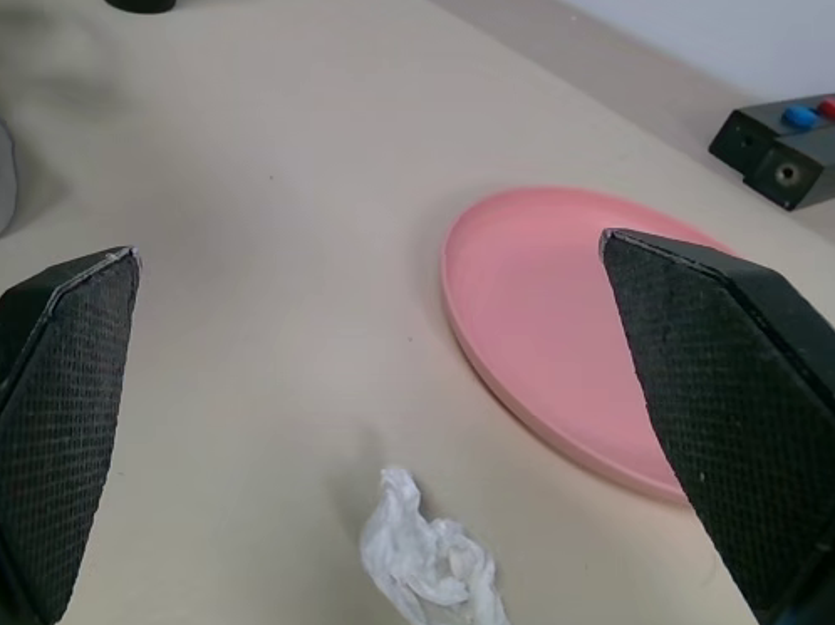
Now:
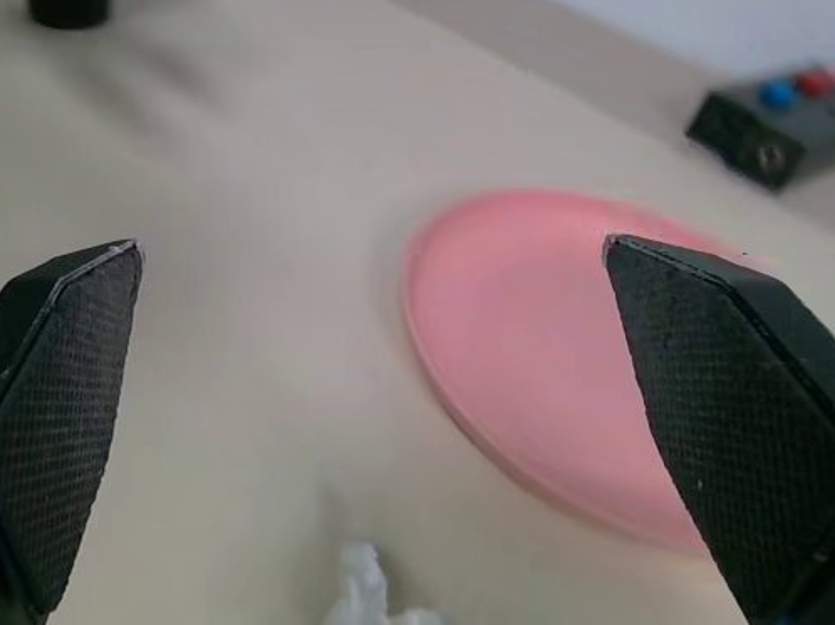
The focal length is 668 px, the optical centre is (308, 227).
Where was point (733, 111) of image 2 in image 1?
[754, 129]
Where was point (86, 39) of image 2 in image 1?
[153, 24]
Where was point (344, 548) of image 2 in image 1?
[384, 476]
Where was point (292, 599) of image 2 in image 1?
[339, 511]
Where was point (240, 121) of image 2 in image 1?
[295, 108]
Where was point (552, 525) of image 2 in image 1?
[563, 474]
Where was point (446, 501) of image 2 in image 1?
[472, 447]
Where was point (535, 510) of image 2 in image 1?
[549, 461]
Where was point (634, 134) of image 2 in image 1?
[660, 146]
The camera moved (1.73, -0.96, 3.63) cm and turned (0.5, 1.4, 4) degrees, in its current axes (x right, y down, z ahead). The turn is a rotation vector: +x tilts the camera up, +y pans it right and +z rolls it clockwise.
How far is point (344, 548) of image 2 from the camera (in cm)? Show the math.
Same point in image 1: (384, 476)
Lens distortion: small
Corrected for the turn = (384, 476) rotated by (-0.5, -1.4, -4) degrees = (385, 477)
Parallax in y = 477 − 548 = -71 px
Pixels from centre = 477 − 227 = 250 px
Depth = (focal length × move down − pixels from centre × move ahead) ÷ parallax = (668 × (-0.96) − 250 × 3.63) ÷ (-71) = (-641.28 − 907.5) ÷ (-71) = -1548.78 ÷ (-71) = 21.8 cm
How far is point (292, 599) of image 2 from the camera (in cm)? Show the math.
Same point in image 1: (339, 511)
Lens distortion: small
Corrected for the turn = (339, 511) rotated by (-0.5, -1.4, -4) degrees = (343, 515)
Parallax in y = 515 − 599 = -84 px
Pixels from centre = 515 − 227 = 288 px
Depth = (focal length × move down − pixels from centre × move ahead) ÷ parallax = (668 × (-0.96) − 288 × 3.63) ÷ (-84) = (-641.28 − 1045.44) ÷ (-84) = -1686.72 ÷ (-84) = 20.1 cm
